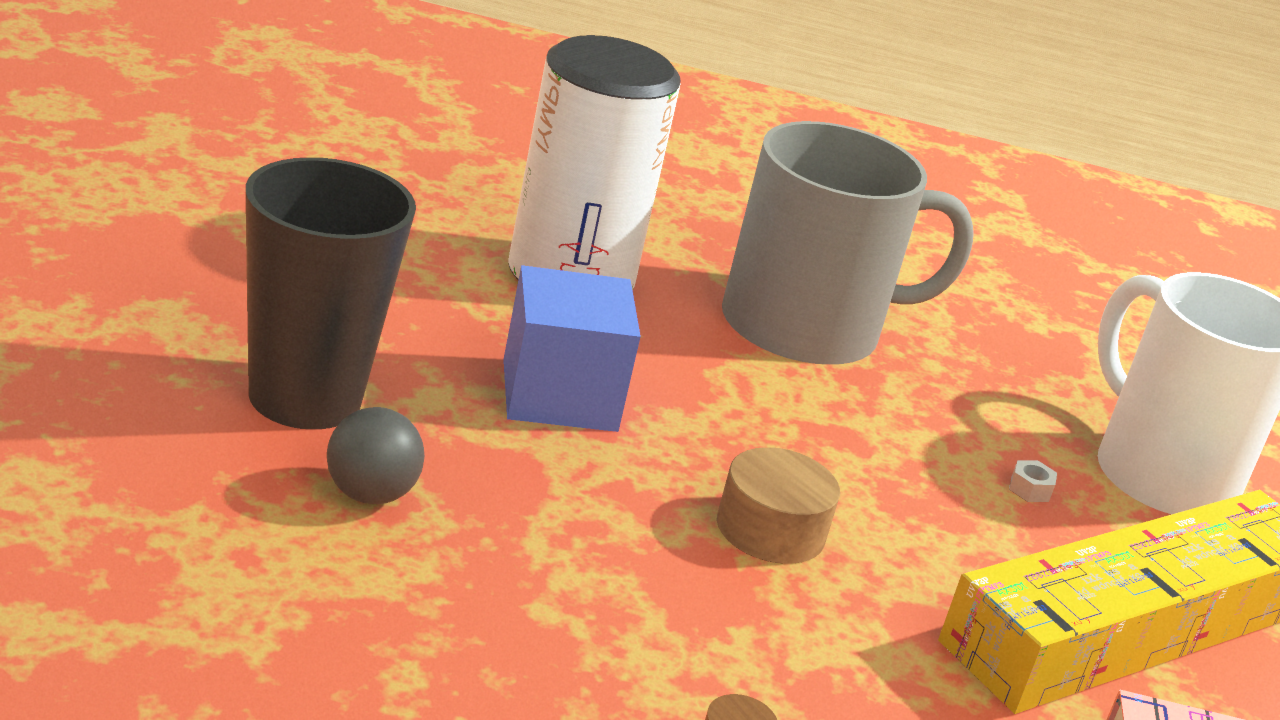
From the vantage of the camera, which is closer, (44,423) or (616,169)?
(44,423)

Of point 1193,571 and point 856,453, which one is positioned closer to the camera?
point 1193,571

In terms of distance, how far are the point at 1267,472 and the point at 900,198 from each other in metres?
0.23

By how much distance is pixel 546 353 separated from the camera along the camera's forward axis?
86.0 cm

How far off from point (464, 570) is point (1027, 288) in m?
0.45

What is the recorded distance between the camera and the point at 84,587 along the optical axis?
2.375 feet

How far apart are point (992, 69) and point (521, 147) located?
2.44 metres

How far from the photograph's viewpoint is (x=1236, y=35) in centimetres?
386.1

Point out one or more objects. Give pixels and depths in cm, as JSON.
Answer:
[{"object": "ball", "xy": [375, 455], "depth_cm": 77.8}, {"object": "mug", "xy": [1190, 389], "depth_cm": 89.0}]

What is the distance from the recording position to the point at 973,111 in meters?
3.24

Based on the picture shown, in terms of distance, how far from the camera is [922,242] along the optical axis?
3.670 ft

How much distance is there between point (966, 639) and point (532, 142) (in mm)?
332

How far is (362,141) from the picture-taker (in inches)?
42.77

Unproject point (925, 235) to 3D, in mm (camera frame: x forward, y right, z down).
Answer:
(1127, 165, -72)

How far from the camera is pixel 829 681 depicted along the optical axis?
76.4 cm

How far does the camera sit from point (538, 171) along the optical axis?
94.8cm

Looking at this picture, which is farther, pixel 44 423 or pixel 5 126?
pixel 5 126

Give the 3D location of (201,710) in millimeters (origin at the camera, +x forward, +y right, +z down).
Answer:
(681, -154, 123)
